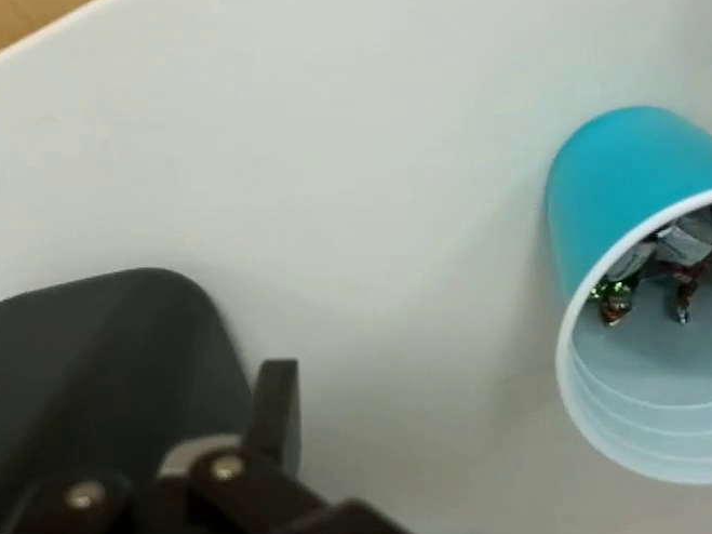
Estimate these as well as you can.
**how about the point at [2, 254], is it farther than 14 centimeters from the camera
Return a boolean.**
true

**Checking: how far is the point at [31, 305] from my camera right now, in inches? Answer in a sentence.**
The estimated depth of the point at [31, 305] from the camera is 12.9 inches.

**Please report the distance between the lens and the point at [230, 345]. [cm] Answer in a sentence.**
The estimated depth of the point at [230, 345] from the camera is 35.2 centimeters.

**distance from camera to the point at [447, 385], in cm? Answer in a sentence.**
In camera coordinates, the point at [447, 385] has a depth of 36.5 centimeters.

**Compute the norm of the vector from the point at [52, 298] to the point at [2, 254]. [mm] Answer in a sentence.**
The 3D distance between the point at [52, 298] and the point at [2, 254] comes to 35 millimeters.

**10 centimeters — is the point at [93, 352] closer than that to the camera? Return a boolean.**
false

